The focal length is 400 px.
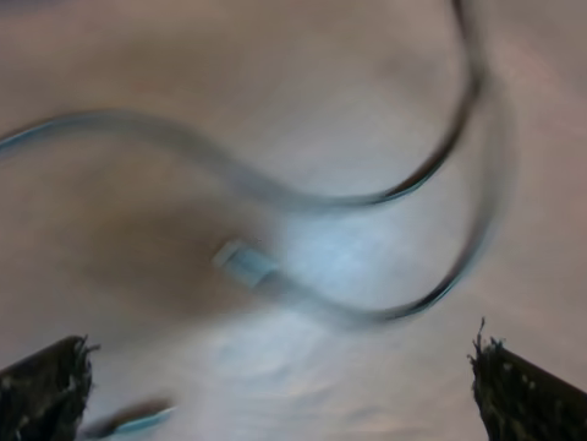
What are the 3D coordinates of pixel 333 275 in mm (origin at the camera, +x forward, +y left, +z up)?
(233, -23, -32)

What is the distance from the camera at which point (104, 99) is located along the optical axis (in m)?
0.205

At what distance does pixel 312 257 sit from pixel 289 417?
0.312 feet

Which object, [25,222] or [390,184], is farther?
[390,184]

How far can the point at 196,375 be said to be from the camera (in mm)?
222

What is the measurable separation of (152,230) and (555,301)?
0.259 m

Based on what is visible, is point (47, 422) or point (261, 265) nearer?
point (47, 422)

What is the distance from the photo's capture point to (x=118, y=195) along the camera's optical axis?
0.209 metres

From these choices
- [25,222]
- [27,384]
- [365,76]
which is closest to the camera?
[27,384]

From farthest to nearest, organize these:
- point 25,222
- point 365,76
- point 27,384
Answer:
point 365,76, point 25,222, point 27,384

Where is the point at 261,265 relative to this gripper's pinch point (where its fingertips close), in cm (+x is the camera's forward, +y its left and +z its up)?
(13.0, 1.6, 0.9)

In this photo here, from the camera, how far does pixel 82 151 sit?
0.205 meters

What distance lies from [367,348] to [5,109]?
0.236m

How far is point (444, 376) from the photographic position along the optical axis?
0.822ft

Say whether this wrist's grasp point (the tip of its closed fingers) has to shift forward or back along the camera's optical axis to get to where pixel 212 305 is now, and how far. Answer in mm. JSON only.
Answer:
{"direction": "forward", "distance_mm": 126}

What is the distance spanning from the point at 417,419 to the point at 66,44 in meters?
0.294

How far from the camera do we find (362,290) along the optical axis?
237mm

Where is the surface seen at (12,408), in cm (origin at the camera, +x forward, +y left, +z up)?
(6.8, 4.9, -3.3)

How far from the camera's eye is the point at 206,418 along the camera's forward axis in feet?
0.735

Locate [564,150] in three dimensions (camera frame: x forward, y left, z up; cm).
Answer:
(25.8, -17.6, 4.6)

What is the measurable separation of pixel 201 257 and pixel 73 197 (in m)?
0.073

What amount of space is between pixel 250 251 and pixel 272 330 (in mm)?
47

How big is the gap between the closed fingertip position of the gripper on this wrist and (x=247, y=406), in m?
0.153

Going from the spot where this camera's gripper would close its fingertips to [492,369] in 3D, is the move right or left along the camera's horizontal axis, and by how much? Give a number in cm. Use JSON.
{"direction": "right", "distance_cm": 4.7}

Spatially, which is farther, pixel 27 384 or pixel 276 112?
pixel 276 112

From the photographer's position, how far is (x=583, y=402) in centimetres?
6.7

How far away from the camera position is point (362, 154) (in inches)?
9.16
